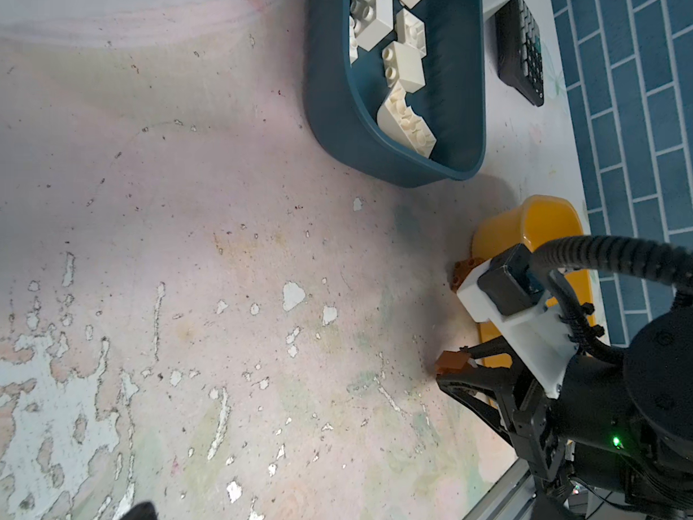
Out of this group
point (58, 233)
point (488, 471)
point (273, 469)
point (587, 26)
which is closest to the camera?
point (58, 233)

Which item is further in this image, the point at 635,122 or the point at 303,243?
the point at 635,122

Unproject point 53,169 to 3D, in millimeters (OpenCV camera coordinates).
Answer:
(-152, -43, 200)

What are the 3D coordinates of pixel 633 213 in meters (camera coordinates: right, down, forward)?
(0.531, -0.077, 0.717)

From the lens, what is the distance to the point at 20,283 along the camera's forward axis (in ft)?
0.605

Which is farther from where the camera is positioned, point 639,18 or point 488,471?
point 639,18

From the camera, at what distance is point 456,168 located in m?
0.348

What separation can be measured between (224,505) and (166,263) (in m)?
0.144

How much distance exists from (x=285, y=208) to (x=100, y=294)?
0.130 meters

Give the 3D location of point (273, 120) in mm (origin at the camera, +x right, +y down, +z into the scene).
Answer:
(-54, -94, 289)

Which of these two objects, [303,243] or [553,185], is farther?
[553,185]

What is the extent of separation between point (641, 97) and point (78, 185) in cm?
84.6

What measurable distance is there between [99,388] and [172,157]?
130 millimetres

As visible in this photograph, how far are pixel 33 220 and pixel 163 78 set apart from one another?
0.357 feet

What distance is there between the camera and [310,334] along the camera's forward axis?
28.4 centimetres

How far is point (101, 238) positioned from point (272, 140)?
0.131 meters

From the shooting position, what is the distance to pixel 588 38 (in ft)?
2.418

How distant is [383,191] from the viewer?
1.170ft

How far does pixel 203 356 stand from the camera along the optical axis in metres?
0.233

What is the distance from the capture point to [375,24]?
34.0 centimetres

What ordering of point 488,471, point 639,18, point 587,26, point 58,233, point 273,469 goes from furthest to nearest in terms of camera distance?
point 587,26 → point 639,18 → point 488,471 → point 273,469 → point 58,233

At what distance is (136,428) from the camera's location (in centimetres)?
20.4

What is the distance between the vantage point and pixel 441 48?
401mm
